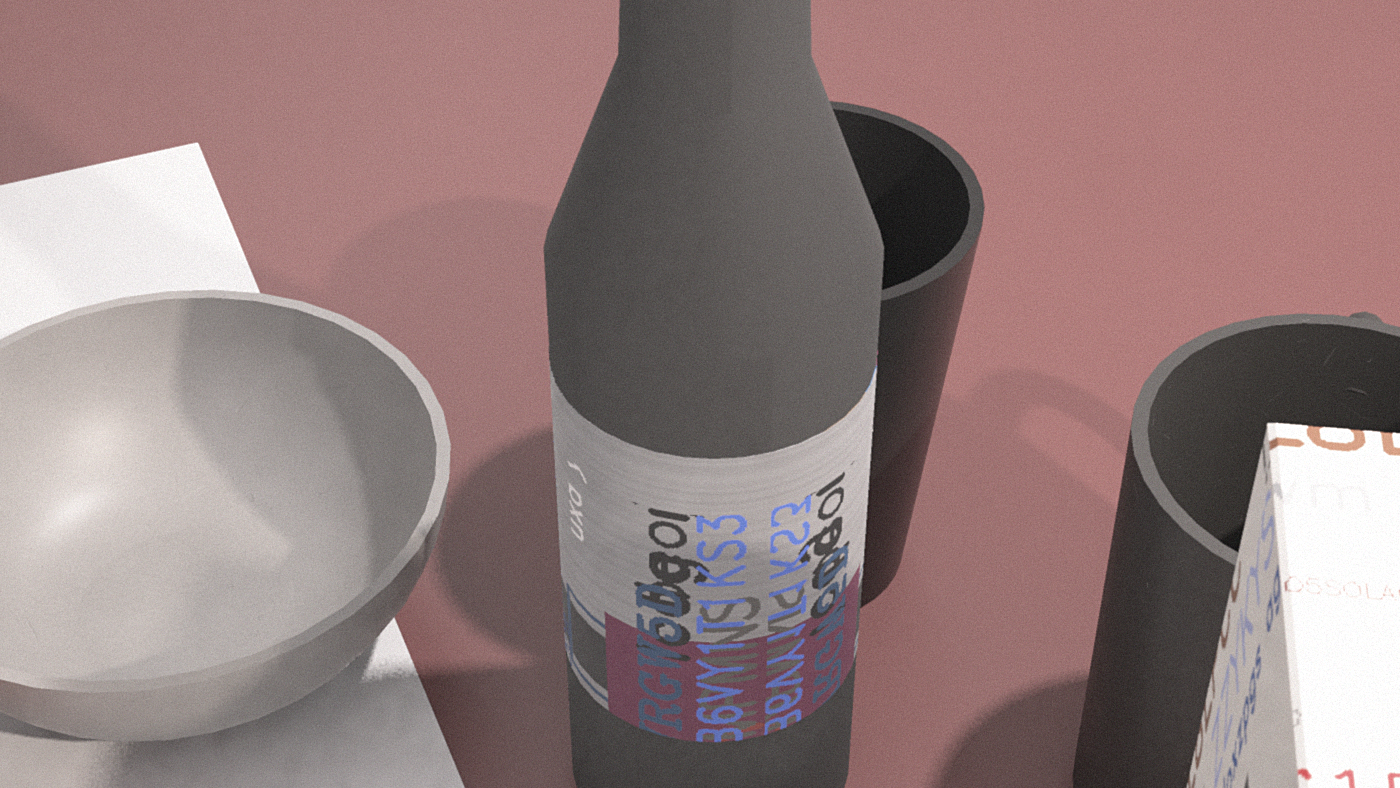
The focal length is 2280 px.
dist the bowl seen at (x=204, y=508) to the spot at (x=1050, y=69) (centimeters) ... 30.0
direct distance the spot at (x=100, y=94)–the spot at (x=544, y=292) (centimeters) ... 16.8
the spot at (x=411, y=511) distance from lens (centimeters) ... 51.2
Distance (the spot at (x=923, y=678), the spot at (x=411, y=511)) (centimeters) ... 12.1
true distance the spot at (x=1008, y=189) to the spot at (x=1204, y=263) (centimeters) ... 6.1
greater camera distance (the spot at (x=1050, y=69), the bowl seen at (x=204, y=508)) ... spot at (x=1050, y=69)
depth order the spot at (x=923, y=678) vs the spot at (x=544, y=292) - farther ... spot at (x=544, y=292)
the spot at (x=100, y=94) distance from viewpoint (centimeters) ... 68.4
